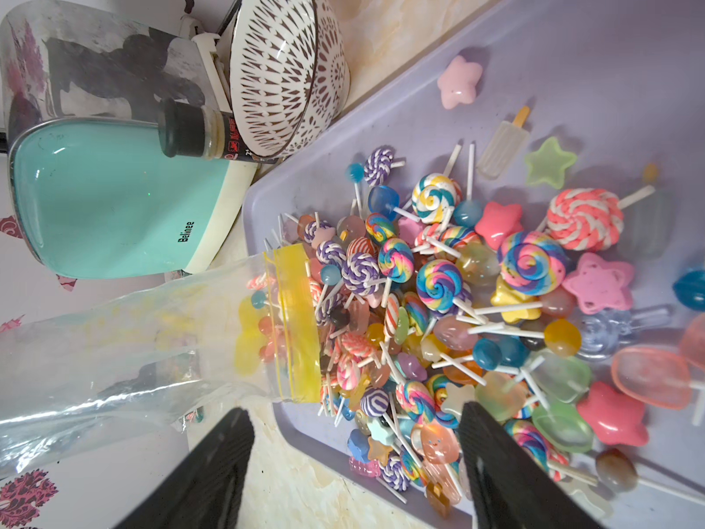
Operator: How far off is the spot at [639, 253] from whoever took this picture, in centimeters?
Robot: 12.3
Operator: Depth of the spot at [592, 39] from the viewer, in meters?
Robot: 0.127
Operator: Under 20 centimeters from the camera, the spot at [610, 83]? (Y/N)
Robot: Y
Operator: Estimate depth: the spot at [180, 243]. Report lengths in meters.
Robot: 0.384
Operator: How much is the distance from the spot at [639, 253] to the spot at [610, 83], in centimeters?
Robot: 6.9
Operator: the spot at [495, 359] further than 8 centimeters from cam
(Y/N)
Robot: Y
